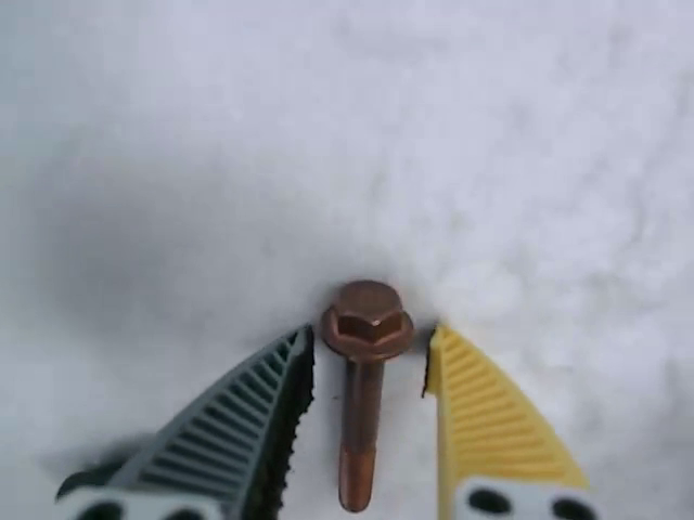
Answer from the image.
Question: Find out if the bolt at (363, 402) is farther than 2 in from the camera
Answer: Yep.

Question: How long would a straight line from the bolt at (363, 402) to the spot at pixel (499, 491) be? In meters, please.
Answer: My estimate is 0.045 m.

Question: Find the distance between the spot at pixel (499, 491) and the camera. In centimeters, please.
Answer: That's 7.9 cm.

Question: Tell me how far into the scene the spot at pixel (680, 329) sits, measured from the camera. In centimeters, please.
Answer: The depth is 12.3 cm.

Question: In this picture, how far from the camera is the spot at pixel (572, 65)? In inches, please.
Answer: Around 3.8 in.

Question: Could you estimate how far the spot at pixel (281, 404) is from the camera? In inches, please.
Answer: Somewhere near 4.0 in.

